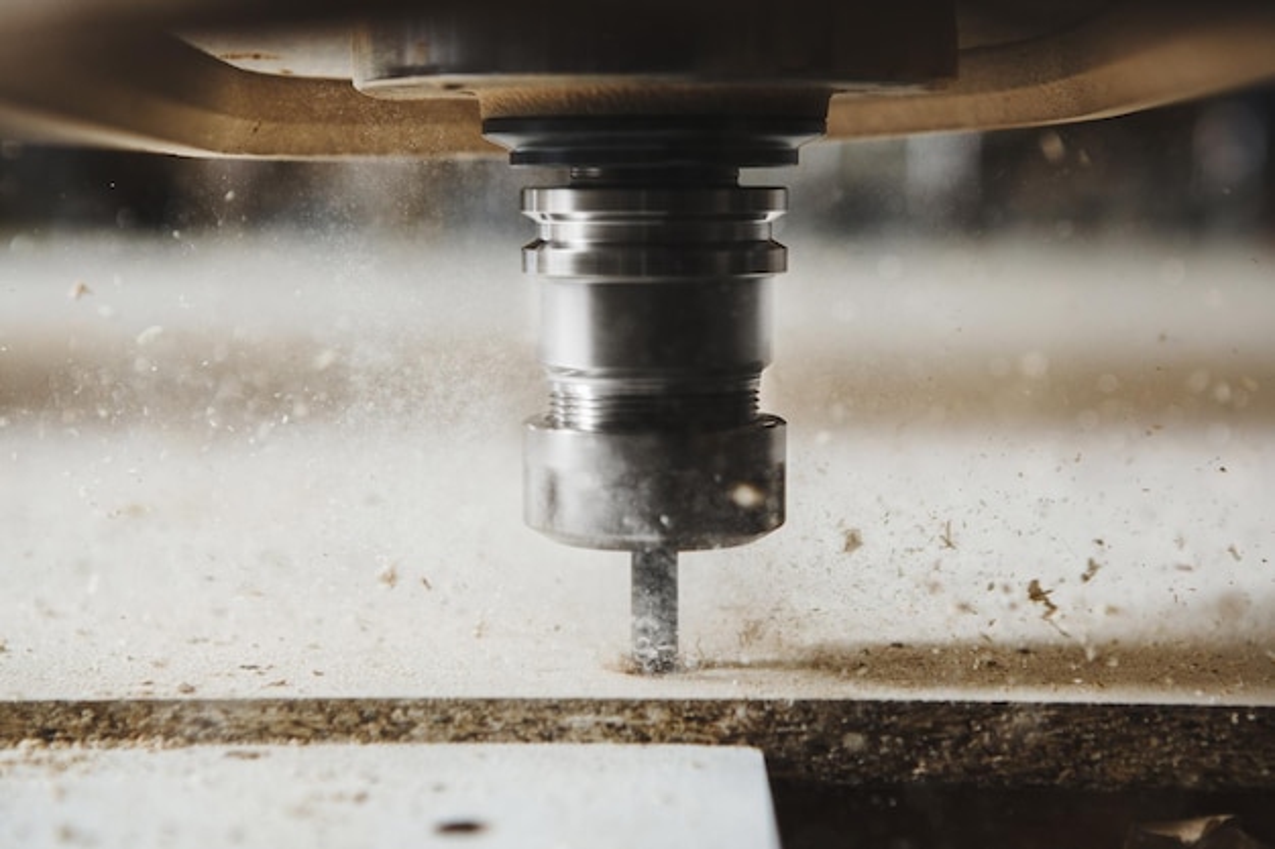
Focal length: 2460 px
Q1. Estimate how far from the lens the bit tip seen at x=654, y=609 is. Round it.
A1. approx. 51 centimeters

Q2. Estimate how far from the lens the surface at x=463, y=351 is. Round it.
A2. approx. 59 centimeters

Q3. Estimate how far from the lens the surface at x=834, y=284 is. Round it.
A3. approx. 59 centimeters

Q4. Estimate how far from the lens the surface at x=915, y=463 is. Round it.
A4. approx. 59 centimeters

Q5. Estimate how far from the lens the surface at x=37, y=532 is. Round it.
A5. approx. 59 centimeters

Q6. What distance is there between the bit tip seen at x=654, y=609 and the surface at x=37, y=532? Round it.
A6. approx. 17 centimeters

